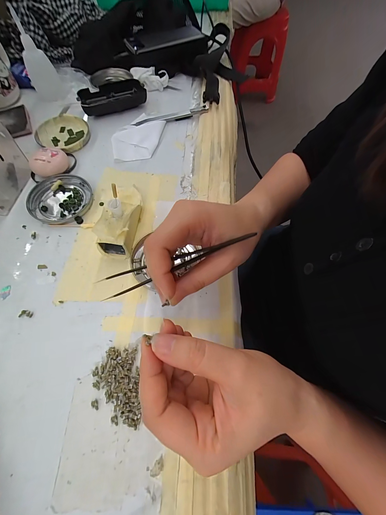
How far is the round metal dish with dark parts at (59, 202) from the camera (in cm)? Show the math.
Opposite edges: (26, 200), (93, 200)
Physical size ≈ 9.0 cm
Apparent size = 93 − 26 = 67 px
Focal length ≈ 220 px
Depth = focal length × physical size ÷ apparent size = 220 × 9.0 ÷ 67 = 29.6 cm
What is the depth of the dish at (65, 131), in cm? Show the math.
Opposite edges: (34, 133), (90, 133)
Physical size ≈ 8.8 cm
Apparent size = 90 − 34 = 56 px
Depth = focal length × physical size ÷ apparent size = 220 × 8.8 ÷ 56 = 34.6 cm
